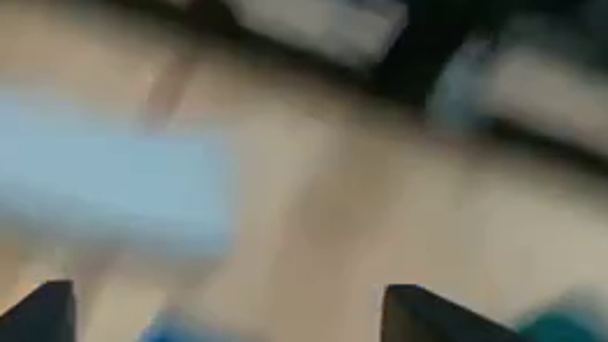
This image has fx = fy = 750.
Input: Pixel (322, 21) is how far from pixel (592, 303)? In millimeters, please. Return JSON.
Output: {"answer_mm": 335}
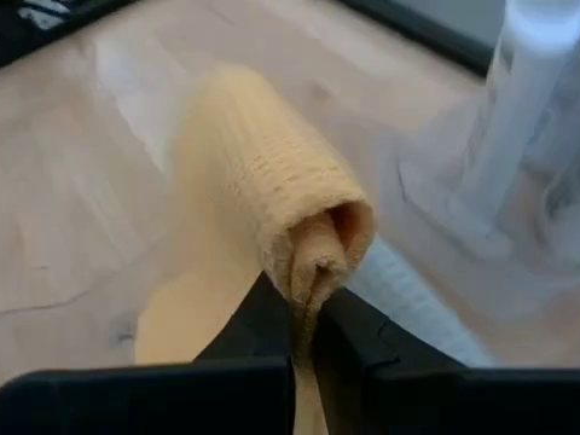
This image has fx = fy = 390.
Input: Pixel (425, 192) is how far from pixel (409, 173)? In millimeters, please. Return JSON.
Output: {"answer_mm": 25}
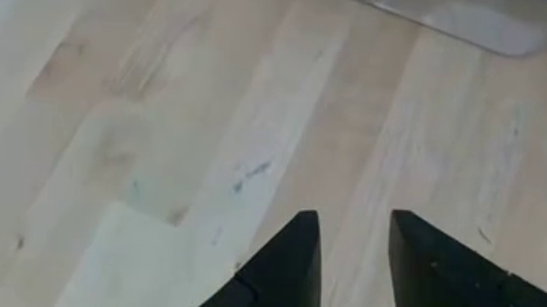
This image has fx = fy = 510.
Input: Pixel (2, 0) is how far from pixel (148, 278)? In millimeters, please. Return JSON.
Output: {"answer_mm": 237}
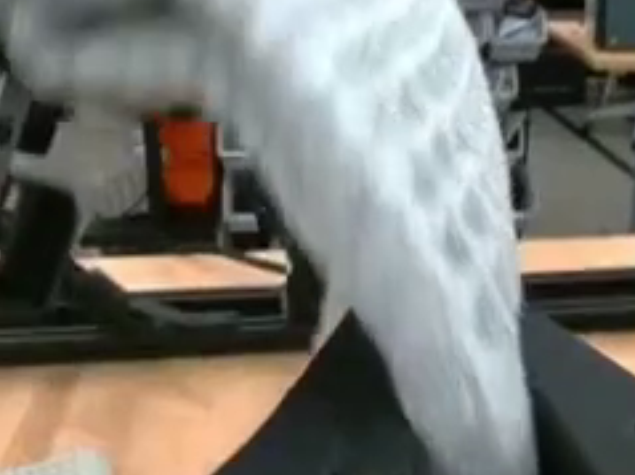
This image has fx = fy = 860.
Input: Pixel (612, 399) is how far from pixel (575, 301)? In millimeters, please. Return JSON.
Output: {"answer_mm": 546}
